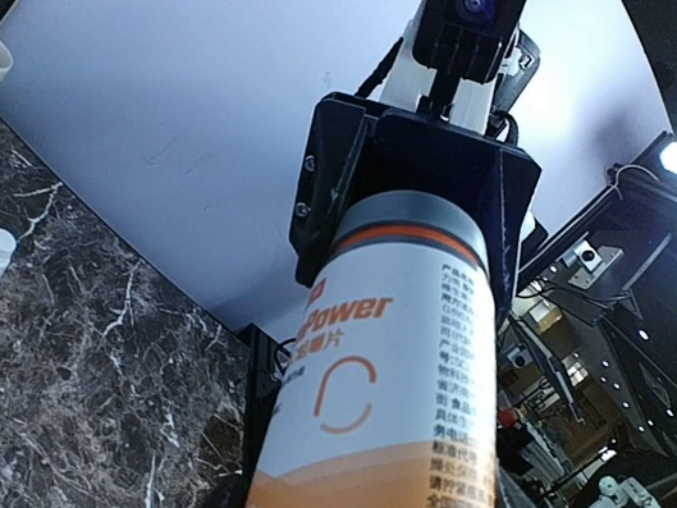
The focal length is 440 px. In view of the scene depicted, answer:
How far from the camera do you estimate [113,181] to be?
65.3 centimetres

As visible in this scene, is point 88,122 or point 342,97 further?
point 88,122

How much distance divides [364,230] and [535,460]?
166.59 inches

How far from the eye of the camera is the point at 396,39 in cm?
62.2

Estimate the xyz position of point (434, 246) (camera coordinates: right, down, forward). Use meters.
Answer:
(0.023, -0.002, 0.106)

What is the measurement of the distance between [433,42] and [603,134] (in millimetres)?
759

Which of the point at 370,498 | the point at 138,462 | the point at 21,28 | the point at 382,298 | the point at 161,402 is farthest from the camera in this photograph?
the point at 21,28

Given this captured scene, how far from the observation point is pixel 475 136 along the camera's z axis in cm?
17.0

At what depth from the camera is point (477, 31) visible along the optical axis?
13.7cm

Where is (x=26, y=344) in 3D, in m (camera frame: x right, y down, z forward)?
(-0.305, 0.087, 0.348)

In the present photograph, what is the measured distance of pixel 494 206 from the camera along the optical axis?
0.149 metres

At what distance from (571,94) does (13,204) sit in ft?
2.914

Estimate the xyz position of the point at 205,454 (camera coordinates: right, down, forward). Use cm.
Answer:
(-15.5, 23.1, 45.6)

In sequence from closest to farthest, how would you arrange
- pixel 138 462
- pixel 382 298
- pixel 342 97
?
1. pixel 382 298
2. pixel 342 97
3. pixel 138 462

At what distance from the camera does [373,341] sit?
0.274 ft

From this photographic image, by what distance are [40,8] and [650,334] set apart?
19.775ft

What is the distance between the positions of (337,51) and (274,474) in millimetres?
652

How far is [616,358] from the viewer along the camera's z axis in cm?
492.1

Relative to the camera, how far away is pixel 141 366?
1.555ft

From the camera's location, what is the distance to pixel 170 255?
2.358ft

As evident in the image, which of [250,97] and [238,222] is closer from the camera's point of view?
[250,97]

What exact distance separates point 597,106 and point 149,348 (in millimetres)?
842

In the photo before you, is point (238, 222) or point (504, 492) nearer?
point (504, 492)
